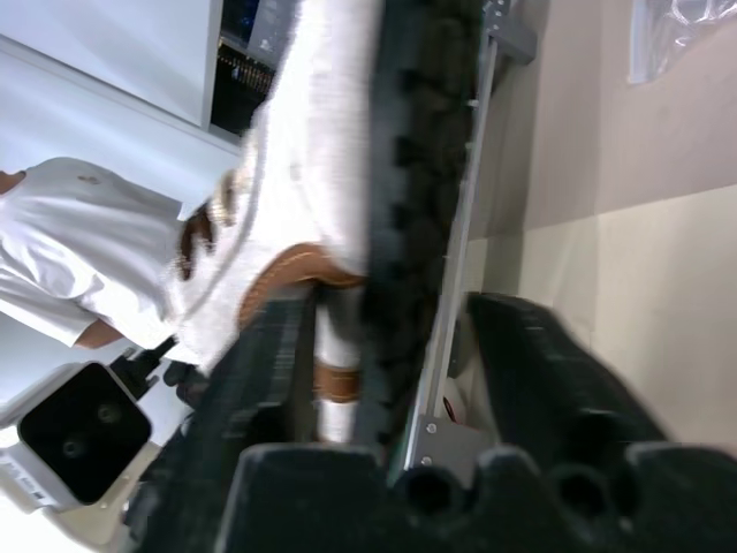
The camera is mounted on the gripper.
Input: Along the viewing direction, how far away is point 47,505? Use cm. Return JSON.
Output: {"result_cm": 16.7}
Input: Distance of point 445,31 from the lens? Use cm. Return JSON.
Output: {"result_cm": 10.2}
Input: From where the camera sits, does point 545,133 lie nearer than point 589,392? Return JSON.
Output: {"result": false}
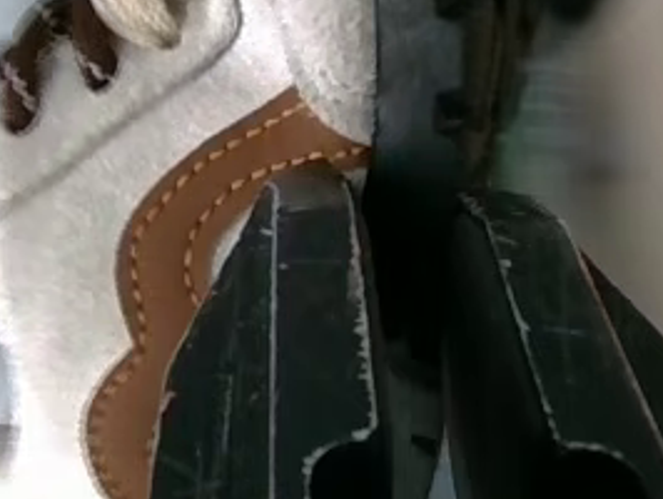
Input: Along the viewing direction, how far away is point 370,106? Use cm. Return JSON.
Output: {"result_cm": 10.0}
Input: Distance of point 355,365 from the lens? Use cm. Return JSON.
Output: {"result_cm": 6.8}
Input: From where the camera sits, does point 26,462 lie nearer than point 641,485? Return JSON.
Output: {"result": false}
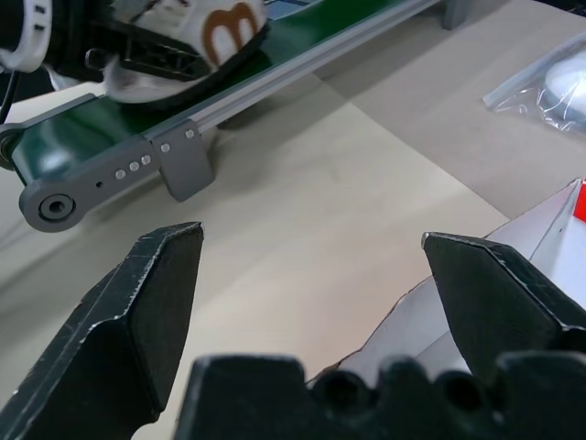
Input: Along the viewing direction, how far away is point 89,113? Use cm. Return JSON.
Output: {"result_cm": 30.0}
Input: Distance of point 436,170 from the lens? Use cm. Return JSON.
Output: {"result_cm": 31.4}
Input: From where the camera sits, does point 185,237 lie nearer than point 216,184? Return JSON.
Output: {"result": true}
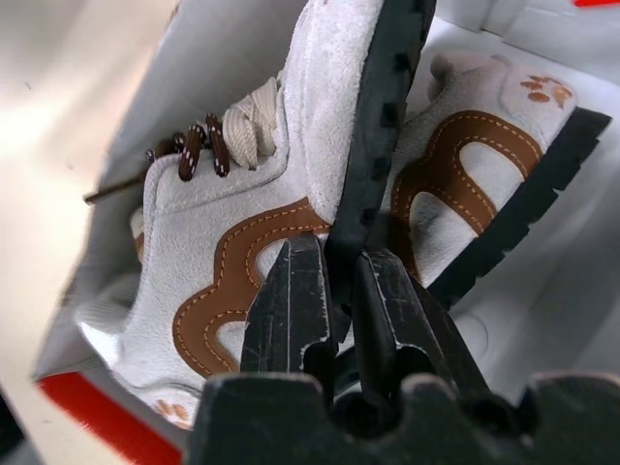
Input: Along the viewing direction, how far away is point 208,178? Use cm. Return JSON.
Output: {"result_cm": 11.6}
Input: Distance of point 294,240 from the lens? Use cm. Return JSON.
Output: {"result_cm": 9.9}
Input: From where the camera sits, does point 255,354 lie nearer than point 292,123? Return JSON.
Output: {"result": true}
